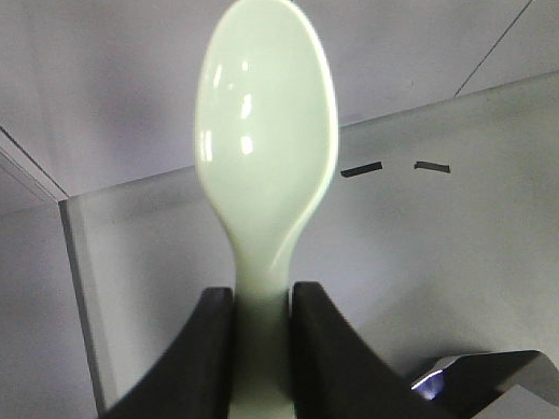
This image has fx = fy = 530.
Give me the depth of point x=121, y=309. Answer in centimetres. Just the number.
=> 108.7
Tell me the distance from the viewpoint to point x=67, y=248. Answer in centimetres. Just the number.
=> 104.5
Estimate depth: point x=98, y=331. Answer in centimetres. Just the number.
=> 107.3
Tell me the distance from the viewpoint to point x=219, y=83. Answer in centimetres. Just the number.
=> 12.1
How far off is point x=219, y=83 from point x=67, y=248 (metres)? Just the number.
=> 1.016
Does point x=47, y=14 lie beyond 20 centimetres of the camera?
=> Yep.
